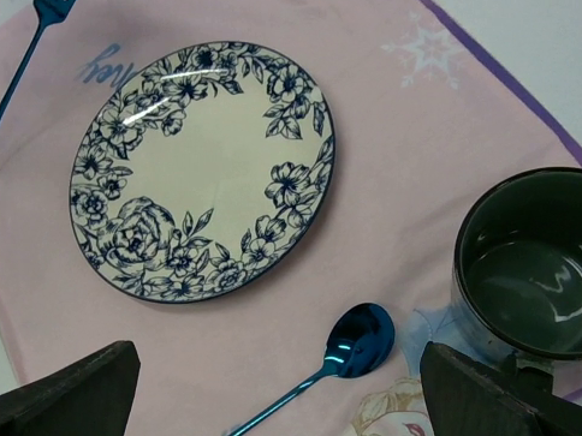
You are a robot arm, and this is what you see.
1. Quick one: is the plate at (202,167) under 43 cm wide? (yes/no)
yes
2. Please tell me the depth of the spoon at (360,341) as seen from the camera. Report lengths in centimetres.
Somewhere near 28.5 cm.
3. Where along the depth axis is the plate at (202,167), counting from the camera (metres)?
The depth is 0.370 m.
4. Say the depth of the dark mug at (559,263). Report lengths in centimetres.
Maybe 27.8 cm.
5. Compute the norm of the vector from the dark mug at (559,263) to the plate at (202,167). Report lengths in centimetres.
I get 25.6 cm.
